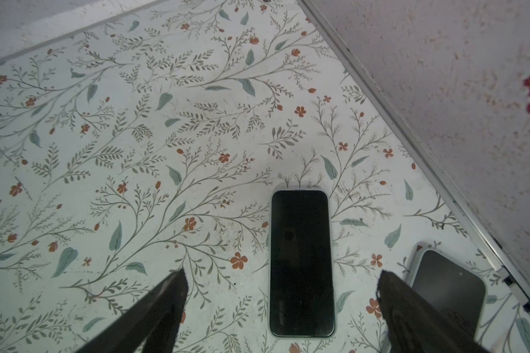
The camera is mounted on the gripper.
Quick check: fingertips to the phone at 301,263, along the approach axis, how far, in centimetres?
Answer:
9.9 cm ahead.
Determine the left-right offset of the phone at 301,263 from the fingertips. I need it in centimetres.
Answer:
It comes to 2.2 cm to the right.
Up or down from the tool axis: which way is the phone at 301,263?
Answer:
Shift down.
